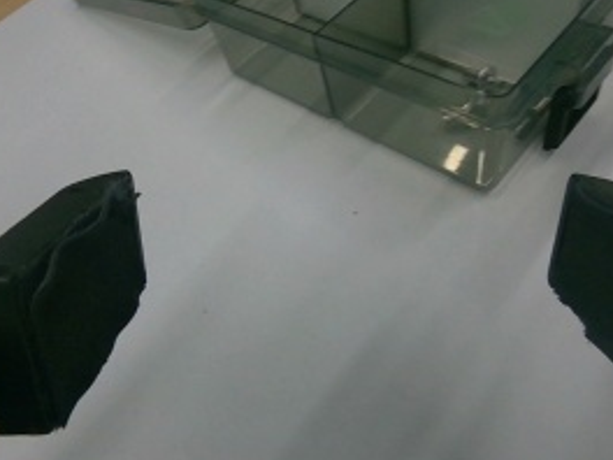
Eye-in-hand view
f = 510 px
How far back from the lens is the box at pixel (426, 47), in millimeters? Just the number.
192
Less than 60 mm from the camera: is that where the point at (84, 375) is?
Nope.
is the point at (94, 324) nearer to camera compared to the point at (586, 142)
Yep.
